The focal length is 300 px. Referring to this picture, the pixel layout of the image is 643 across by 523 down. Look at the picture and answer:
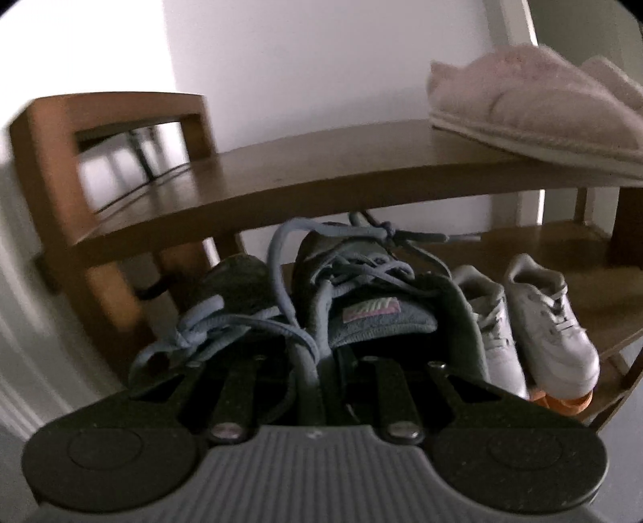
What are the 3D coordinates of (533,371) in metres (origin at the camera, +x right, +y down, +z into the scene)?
(0.190, 0.087, 0.202)

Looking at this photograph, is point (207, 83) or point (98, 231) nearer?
point (98, 231)

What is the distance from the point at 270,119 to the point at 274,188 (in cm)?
37.6

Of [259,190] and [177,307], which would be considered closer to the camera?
[259,190]

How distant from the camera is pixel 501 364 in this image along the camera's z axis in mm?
190

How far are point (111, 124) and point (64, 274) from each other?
0.104m

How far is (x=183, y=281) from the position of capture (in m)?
0.283

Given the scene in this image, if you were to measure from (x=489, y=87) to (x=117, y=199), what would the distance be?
35.1cm

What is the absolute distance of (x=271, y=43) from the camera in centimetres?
37.0

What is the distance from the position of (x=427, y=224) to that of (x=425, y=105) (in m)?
0.220

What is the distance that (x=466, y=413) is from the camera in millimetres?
57

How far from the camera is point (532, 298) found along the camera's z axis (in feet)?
0.709

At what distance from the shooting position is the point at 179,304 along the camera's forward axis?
281 mm

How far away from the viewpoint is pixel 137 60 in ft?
0.920

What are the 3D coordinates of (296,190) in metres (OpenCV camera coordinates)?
(-0.008, -0.034, 0.122)

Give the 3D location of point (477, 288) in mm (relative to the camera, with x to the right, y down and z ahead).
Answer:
(148, 16, 248)

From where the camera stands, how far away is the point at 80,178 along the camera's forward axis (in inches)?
4.96

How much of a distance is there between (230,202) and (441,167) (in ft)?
0.302

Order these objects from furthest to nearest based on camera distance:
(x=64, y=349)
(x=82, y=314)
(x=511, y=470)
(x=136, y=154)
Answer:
(x=136, y=154) → (x=64, y=349) → (x=82, y=314) → (x=511, y=470)

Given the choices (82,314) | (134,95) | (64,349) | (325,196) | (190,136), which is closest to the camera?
(325,196)

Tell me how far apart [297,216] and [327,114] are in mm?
376

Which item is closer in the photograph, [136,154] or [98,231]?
[98,231]

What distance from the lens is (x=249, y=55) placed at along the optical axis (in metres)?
0.378
